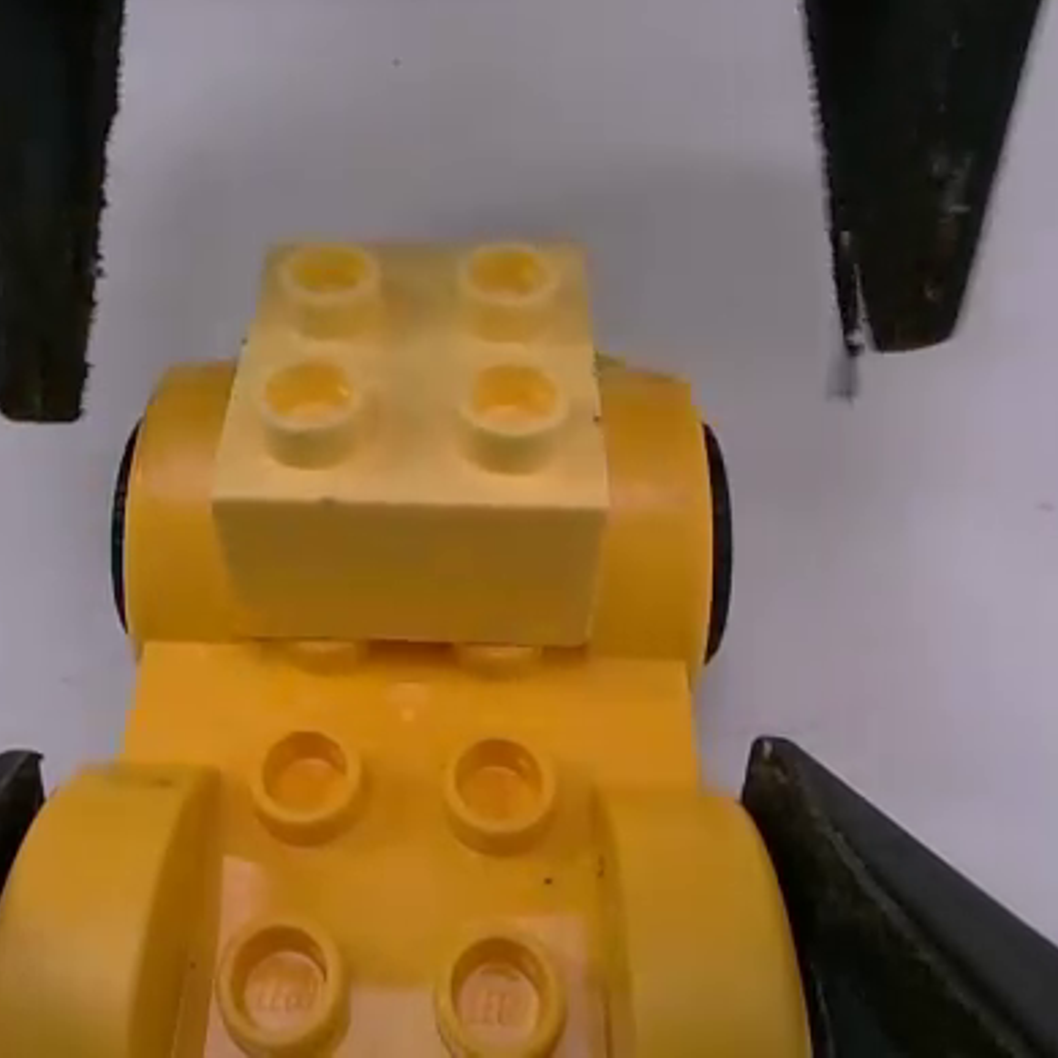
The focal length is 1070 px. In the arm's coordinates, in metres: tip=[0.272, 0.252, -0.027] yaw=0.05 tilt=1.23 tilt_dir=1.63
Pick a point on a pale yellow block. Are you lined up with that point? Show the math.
Pale yellow block: at (417, 526)
Going straight down, the gripper lands at: (397, 809)
Error right in the image ≈ 0.003 m
Error up in the image ≈ 0.013 m
Image right, in the arm's axes = (cos(yaw), sin(yaw)) = (cos(0.05), sin(0.05)) = (0.999, 0.050)
Image up, in the arm's axes = (-sin(yaw), cos(yaw)) = (-0.050, 0.999)
Move = error right × image right + error up × image up = 0.003 × (0.999, 0.050) + 0.013 × (-0.050, 0.999) = (0.002, 0.013) m
New position = tip + move = (0.272, 0.252) + (0.002, 0.013) = (0.274, 0.265) m
Distance to move = √(0.002² + 0.013²) = 0.013 m
Lined up (within 0.02 m)? 0.013 < 0.02, so yes
